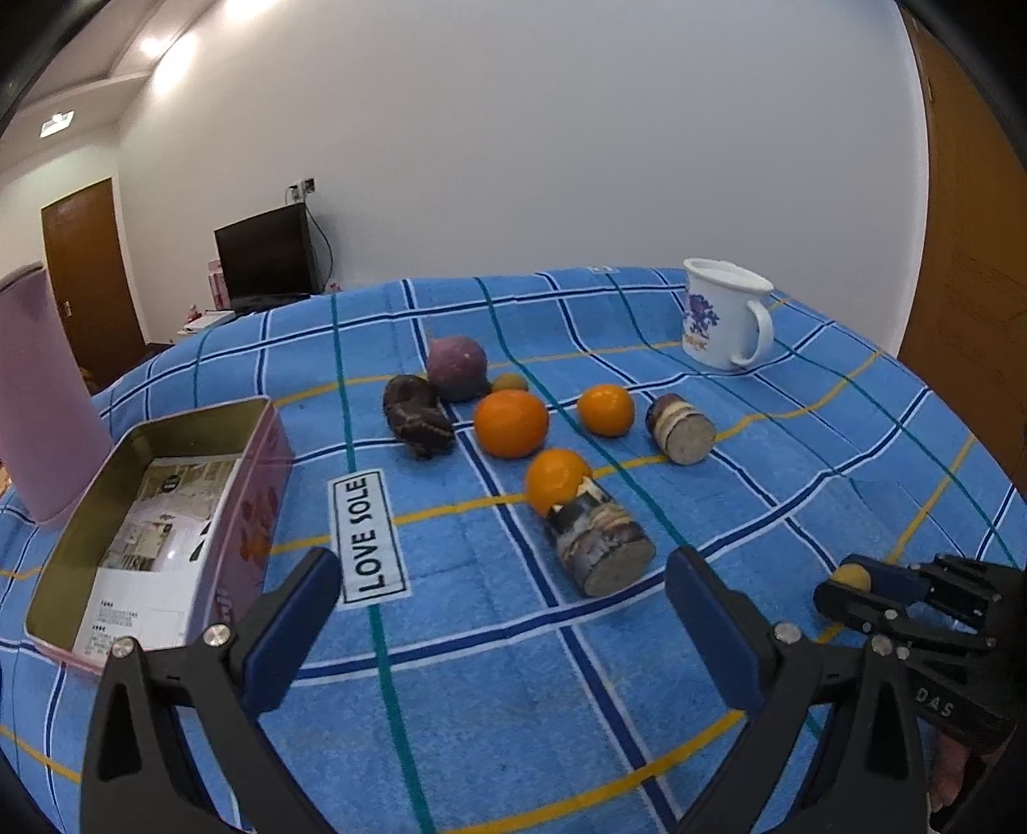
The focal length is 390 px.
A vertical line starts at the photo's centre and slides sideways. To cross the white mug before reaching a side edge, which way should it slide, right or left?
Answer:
Right
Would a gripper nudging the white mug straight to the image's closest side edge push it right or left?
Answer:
Right
